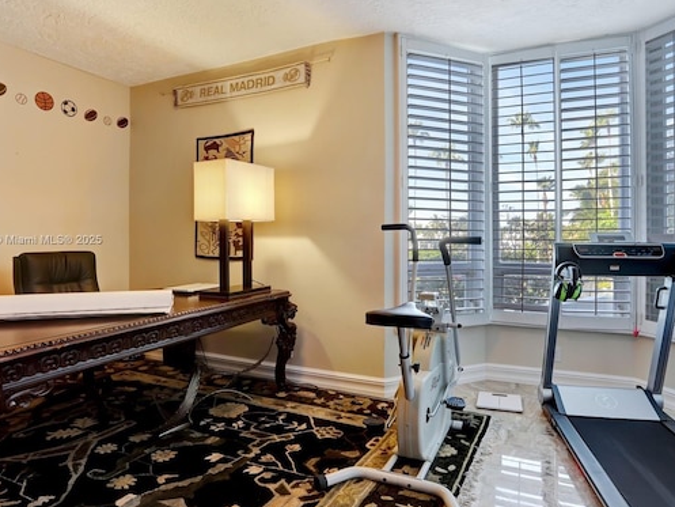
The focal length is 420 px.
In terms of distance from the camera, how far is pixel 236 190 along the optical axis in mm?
2598

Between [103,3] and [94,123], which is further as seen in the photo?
[94,123]

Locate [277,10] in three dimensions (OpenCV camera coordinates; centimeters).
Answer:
(-35, -144, 247)

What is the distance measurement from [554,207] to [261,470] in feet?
7.97

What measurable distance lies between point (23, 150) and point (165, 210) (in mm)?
1013

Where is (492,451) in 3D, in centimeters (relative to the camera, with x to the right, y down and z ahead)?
(76, 96, 203)

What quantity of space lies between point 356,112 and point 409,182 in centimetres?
60

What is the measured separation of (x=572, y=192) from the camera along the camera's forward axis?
9.18ft

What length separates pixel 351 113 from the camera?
283cm

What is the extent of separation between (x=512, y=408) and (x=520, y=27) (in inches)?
94.1

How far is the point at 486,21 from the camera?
2.53 m

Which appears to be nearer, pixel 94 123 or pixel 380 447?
pixel 380 447

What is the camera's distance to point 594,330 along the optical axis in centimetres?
278

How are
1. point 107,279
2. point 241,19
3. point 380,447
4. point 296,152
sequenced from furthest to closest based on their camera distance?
point 107,279 > point 296,152 > point 241,19 > point 380,447

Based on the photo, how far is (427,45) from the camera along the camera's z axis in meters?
2.81

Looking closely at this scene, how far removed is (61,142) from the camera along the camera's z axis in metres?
3.36

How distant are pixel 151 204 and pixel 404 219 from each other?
2.26 meters

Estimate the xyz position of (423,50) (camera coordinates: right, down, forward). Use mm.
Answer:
(590, -1385, 2810)

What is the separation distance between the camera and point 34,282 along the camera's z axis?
2555 millimetres

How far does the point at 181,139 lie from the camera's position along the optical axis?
355cm

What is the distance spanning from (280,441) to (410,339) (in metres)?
0.85

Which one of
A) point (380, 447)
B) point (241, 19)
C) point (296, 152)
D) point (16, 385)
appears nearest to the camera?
point (16, 385)

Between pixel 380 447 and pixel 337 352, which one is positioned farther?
pixel 337 352
